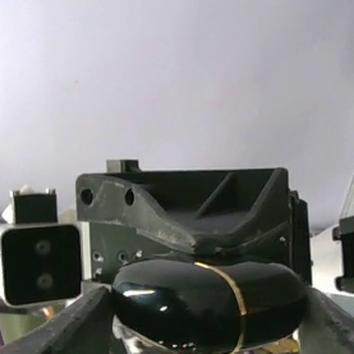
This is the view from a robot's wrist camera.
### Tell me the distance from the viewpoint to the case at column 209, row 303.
About 11.8 centimetres.

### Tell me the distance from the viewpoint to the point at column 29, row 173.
About 73.5 centimetres.

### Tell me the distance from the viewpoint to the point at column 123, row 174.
About 23.5 centimetres.

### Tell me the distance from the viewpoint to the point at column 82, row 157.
About 72.5 centimetres.

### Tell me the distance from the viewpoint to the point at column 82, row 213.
About 23.7 centimetres.

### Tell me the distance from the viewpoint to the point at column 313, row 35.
About 63.6 centimetres.

